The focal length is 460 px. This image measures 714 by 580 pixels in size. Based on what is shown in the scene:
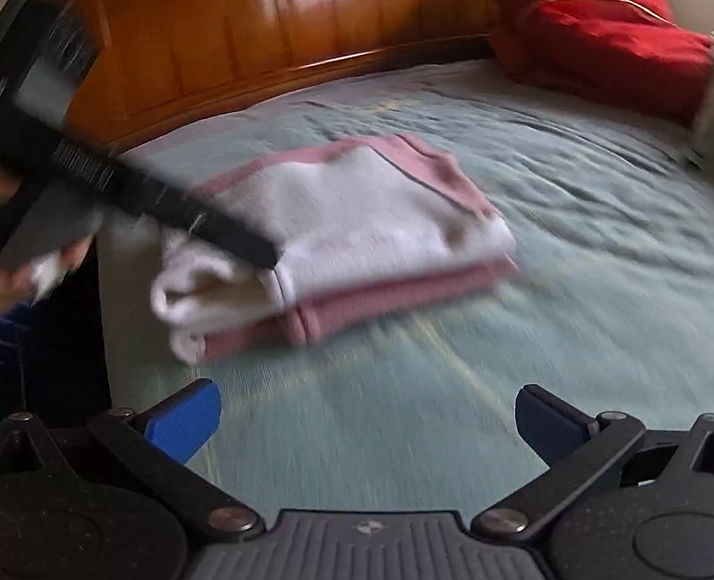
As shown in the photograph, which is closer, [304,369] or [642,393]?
[642,393]

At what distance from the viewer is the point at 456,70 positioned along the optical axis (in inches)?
39.25

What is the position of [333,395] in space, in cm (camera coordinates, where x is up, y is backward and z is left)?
(-5.8, -24.8, 1.3)

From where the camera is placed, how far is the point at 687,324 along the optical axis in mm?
246

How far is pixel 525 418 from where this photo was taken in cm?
12.8

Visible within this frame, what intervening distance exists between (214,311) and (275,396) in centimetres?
5.9

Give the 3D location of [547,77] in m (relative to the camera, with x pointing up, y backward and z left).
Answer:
(0.410, -0.768, -0.367)

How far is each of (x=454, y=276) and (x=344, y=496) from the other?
0.15m

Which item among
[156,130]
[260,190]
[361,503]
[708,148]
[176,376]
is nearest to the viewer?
[361,503]

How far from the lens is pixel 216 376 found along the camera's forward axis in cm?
27.2

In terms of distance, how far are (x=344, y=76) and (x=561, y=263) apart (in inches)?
33.61

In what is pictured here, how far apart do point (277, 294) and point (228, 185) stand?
19.8 cm

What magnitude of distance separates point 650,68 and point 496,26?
405mm

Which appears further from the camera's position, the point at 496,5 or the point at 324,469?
the point at 496,5

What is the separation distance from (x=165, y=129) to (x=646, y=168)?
86.1 cm

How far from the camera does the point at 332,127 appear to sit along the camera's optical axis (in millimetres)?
670

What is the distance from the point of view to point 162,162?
667mm

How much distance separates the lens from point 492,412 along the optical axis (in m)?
0.22

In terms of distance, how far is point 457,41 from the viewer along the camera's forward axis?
3.578 feet

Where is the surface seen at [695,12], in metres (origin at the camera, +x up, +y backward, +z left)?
(1.402, -1.528, -1.710)

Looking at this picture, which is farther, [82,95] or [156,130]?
[156,130]

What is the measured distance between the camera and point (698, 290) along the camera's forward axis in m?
0.27

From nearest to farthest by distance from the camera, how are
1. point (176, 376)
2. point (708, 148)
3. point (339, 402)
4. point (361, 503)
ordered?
point (361, 503) < point (339, 402) < point (176, 376) < point (708, 148)
